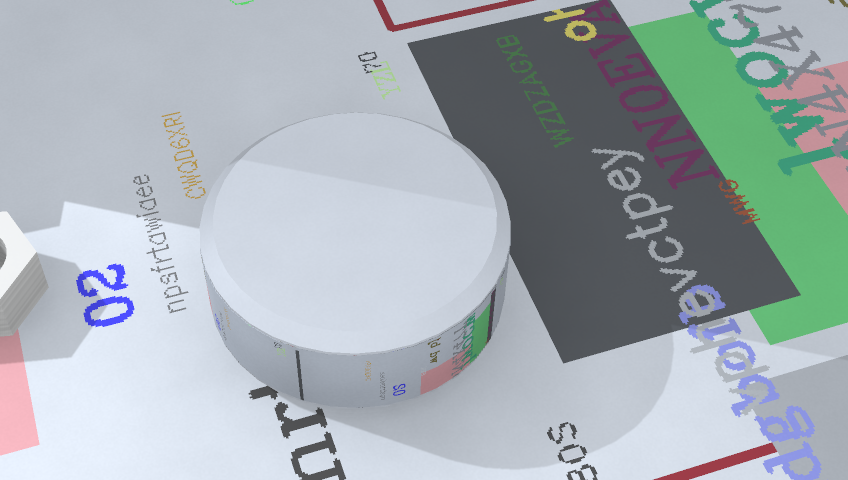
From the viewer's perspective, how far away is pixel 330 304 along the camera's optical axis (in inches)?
13.33

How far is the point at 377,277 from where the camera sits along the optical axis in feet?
1.129

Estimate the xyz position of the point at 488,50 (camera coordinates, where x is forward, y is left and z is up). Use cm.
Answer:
(45.0, -2.2, 6.5)

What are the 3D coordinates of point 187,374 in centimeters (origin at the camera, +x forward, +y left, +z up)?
(36.6, 6.6, -3.7)

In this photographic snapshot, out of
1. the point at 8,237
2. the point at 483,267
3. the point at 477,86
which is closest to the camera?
the point at 483,267

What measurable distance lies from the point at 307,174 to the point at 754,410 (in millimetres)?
139

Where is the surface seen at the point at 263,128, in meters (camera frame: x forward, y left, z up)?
(0.425, 0.052, 0.036)

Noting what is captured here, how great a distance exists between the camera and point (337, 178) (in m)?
0.366

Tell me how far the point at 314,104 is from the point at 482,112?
0.055 metres

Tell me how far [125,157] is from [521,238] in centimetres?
12.8

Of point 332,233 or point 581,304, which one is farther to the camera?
point 581,304

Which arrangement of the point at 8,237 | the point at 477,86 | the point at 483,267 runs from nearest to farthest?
the point at 483,267 < the point at 8,237 < the point at 477,86

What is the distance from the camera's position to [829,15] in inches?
18.26

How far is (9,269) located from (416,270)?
0.378ft

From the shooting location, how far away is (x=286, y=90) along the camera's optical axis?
43.6 cm

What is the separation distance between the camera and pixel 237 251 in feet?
1.145

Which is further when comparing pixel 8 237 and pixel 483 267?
pixel 8 237

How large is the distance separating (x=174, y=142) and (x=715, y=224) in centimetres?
17.2

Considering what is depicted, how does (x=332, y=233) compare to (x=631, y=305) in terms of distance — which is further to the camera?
(x=631, y=305)

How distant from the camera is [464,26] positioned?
457 mm

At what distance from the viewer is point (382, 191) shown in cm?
36.3

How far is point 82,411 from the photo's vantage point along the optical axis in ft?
1.174

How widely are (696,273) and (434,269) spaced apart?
90 mm
